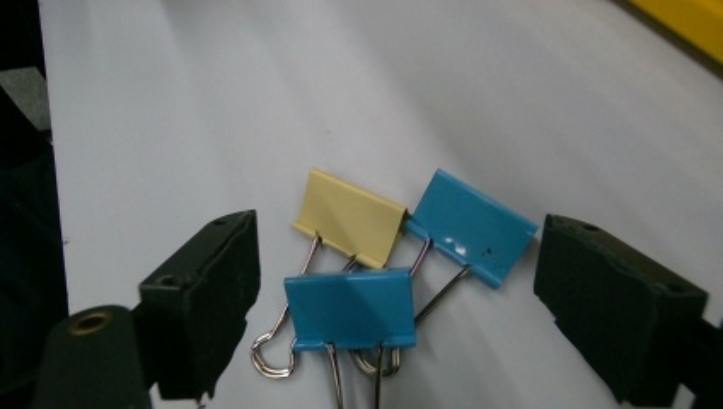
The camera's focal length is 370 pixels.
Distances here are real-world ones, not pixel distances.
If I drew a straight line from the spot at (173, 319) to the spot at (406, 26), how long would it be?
approx. 19.9 centimetres
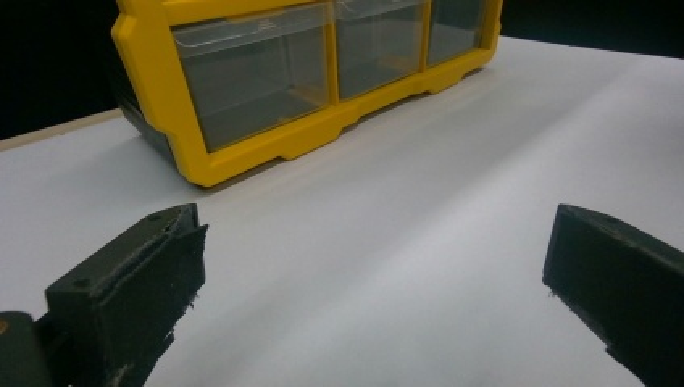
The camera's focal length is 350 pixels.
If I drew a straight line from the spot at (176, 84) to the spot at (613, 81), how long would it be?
approx. 44.5 centimetres
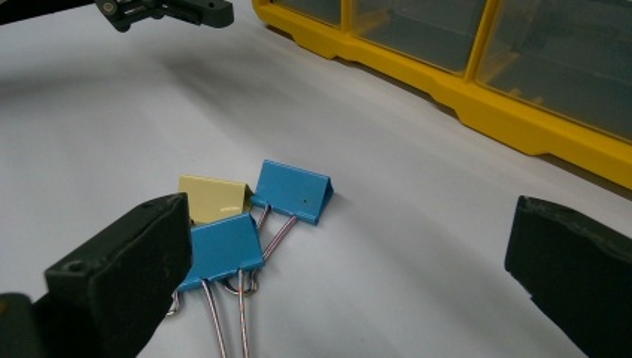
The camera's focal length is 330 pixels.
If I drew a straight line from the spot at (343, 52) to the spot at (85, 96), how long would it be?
approx. 24.3 centimetres
